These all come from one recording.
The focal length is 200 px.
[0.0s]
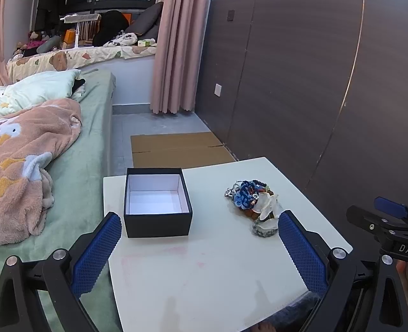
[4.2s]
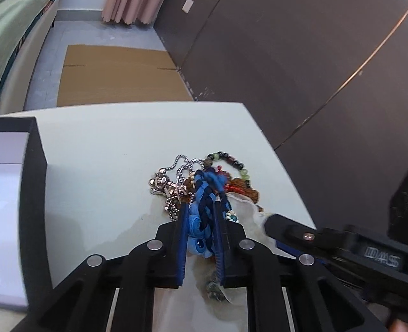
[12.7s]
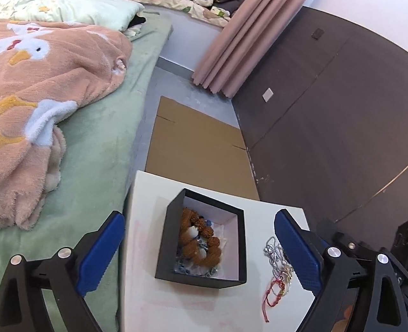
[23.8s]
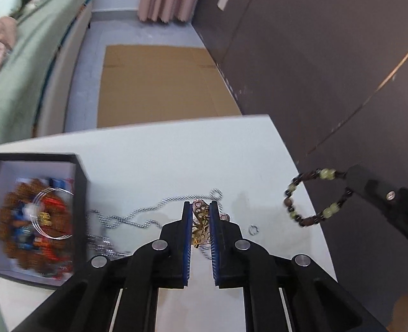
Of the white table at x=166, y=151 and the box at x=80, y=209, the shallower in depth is the box.
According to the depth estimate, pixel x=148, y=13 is 43.4 inches from the camera.
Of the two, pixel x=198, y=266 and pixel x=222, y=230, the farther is pixel x=198, y=266.
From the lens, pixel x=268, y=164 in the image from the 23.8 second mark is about 11.0 inches away.
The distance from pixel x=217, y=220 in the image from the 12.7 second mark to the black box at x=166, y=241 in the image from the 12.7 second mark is 4.2 inches.
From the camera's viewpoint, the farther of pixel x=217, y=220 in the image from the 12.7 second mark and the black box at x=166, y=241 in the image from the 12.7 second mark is pixel x=217, y=220 in the image from the 12.7 second mark.
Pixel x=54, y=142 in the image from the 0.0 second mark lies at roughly 16.5 inches from the camera.
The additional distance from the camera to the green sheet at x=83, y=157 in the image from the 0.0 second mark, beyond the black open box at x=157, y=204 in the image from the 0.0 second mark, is 3.2 inches.
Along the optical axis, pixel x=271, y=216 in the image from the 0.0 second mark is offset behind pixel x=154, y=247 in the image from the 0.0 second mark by 2.5 inches.
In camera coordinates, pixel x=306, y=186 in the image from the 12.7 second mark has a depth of 35.2 inches.
